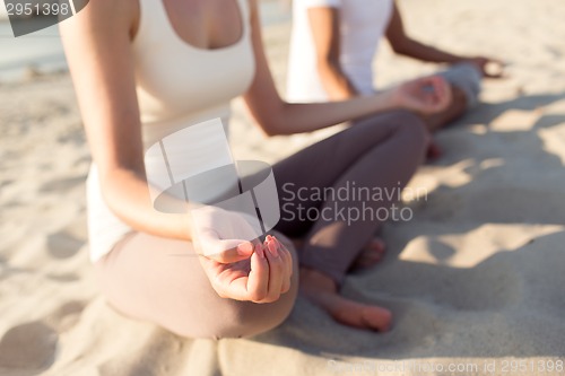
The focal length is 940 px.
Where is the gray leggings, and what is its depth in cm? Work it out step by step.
Pixel: (326, 236)
Edges: (129, 315), (427, 139)
Size in the image = sqrt((427 - 129)^2 + (315 - 139)^2) = 346 px
Actual size ≈ 58.0 cm
Depth = focal length * actual size / size in the image = 940 * 58.0 / 346 = 157.6 cm
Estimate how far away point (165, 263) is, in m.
1.39
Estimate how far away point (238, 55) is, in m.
1.61
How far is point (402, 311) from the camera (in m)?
1.52
